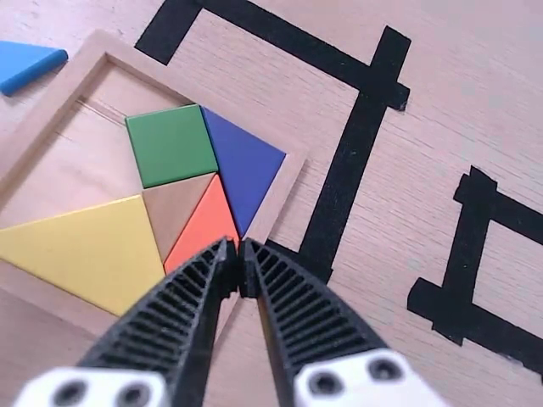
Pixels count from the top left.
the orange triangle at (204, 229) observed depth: 175 mm
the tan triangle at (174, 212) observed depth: 174 mm
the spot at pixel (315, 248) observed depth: 193 mm
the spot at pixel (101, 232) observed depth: 165 mm
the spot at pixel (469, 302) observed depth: 204 mm
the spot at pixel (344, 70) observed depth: 224 mm
